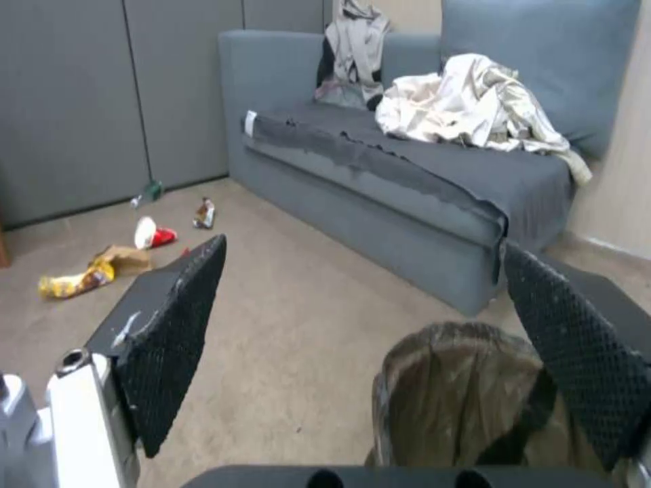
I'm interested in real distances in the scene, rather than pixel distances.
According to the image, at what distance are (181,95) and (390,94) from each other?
3.169 ft

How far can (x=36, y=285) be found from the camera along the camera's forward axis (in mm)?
967

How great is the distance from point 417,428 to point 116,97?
1.535 meters

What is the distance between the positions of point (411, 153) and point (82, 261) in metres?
1.093

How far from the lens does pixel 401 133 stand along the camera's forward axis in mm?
1113

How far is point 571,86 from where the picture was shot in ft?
3.641

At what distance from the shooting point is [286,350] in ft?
2.567

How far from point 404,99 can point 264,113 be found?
2.021 ft

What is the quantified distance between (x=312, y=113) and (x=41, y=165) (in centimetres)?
109.0

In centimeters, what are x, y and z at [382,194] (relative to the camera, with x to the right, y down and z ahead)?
(17.7, -12.5, 100.5)

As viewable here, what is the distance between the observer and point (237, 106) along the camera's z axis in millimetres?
1570

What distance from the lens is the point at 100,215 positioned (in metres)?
1.385

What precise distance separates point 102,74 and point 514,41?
159.6 centimetres

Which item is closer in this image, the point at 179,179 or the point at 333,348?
the point at 333,348

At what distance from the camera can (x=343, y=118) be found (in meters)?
1.376

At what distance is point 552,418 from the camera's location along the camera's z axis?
1.258 ft

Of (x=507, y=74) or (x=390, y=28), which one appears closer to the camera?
(x=507, y=74)

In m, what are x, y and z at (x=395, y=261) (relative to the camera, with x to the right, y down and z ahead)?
(0.224, 0.027, 1.045)

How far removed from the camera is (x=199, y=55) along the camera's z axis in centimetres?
155.7

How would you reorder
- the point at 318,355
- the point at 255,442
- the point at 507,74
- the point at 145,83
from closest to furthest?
the point at 255,442
the point at 318,355
the point at 507,74
the point at 145,83

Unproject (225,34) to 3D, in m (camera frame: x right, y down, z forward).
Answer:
(-0.456, -0.746, 1.523)

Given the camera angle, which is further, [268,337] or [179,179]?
[179,179]

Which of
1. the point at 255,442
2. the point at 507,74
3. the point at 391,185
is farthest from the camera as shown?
the point at 507,74
